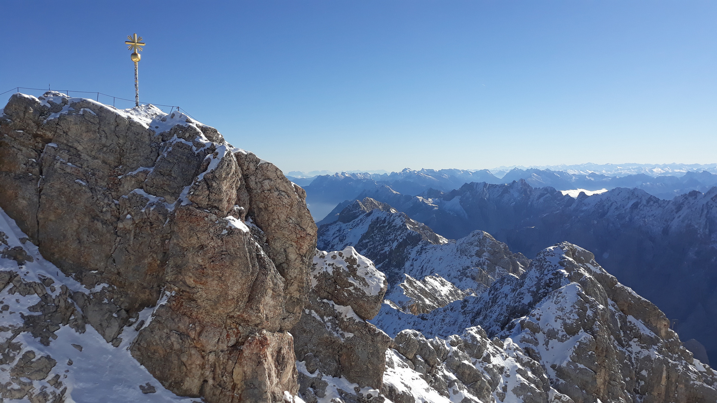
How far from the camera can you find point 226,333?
28.3 metres

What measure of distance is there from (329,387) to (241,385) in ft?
43.7

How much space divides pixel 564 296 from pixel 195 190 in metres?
77.2

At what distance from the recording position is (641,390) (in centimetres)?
7562

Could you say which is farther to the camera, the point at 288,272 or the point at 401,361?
the point at 401,361

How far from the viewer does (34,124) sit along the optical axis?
2962 cm

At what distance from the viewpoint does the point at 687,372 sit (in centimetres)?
7800

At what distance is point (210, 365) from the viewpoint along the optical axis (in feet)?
91.0

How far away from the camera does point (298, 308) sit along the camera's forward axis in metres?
35.0

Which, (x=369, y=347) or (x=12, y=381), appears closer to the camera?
(x=12, y=381)

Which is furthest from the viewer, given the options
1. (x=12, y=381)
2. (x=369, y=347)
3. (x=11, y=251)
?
(x=369, y=347)

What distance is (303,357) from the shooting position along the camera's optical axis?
1540 inches

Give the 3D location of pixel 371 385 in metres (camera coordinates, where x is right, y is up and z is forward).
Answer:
(1.41, -20.13, 40.94)

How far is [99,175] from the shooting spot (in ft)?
101

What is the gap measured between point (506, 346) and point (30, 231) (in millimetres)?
71944

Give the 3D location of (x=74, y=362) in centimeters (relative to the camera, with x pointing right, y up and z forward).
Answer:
(-1952, -1105, 2570)

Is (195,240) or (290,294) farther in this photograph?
(290,294)

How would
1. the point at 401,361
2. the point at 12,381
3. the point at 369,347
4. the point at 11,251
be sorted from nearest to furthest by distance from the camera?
the point at 12,381, the point at 11,251, the point at 369,347, the point at 401,361

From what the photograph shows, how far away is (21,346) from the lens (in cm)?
2461

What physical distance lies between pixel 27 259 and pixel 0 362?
7694mm

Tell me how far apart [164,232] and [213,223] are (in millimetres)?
5229

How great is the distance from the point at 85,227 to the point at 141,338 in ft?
33.3

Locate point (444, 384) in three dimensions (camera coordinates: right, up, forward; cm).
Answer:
(1229, -2621, 5341)
